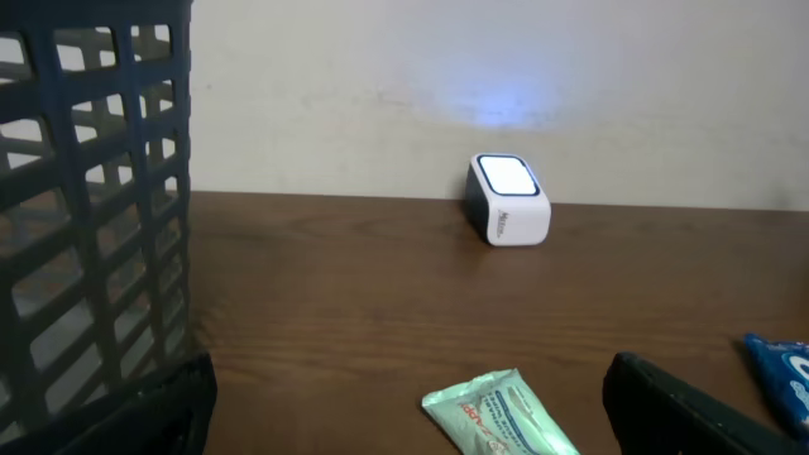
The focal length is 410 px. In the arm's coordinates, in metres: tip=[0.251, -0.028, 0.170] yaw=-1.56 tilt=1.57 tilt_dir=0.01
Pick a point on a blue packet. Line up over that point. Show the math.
Blue packet: pixel (781, 358)
Where the gripper would land: below the image
Error right in the image ≈ 0.346 m
Error up in the image ≈ 0.194 m
Image right, in the arm's axes = (cos(yaw), sin(yaw)) = (cos(-1.56), sin(-1.56)) = (0.011, -1.000)
Image up, in the arm's axes = (-sin(yaw), cos(yaw)) = (1.000, 0.011)
Move = error right · image right + error up · image up = 0.346 · (0.011, -1.000) + 0.194 · (1.000, 0.011) = (0.198, -0.344) m
New position = tip + move = (0.251, -0.028) + (0.198, -0.344) = (0.449, -0.372) m
Distance to move = √(0.198² + (-0.344)²) = 0.397 m
Lined up before moving (within 0.02 m)? 0.397 ≥ 0.02, so no
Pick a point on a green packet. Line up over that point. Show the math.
Green packet: pixel (493, 417)
Where the gripper would land: below the image
Error right in the image ≈ 0.076 m
Error up in the image ≈ 0.115 m
Image right, in the arm's axes = (cos(yaw), sin(yaw)) = (cos(-1.56), sin(-1.56)) = (0.011, -1.000)
Image up, in the arm's axes = (-sin(yaw), cos(yaw)) = (1.000, 0.011)
Move = error right · image right + error up · image up = 0.076 · (0.011, -1.000) + 0.115 · (1.000, 0.011) = (0.116, -0.075) m
New position = tip + move = (0.251, -0.028) + (0.116, -0.075) = (0.367, -0.103) m
Distance to move = √(0.116² + (-0.075)²) = 0.138 m
Lined up before moving (within 0.02 m)? 0.138 ≥ 0.02, so no
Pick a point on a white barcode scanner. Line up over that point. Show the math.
White barcode scanner: pixel (507, 202)
Where the gripper would land: below the image
Error right in the image ≈ 0.142 m
Error up in the image ≈ 0.405 m
Image right, in the arm's axes = (cos(yaw), sin(yaw)) = (cos(-1.56), sin(-1.56)) = (0.011, -1.000)
Image up, in the arm's axes = (-sin(yaw), cos(yaw)) = (1.000, 0.011)
Move = error right · image right + error up · image up = 0.142 · (0.011, -1.000) + 0.405 · (1.000, 0.011) = (0.407, -0.138) m
New position = tip + move = (0.251, -0.028) + (0.407, -0.138) = (0.658, -0.166) m
Distance to move = √(0.407² + (-0.138)²) = 0.430 m
Lined up before moving (within 0.02 m)? 0.430 ≥ 0.02, so no
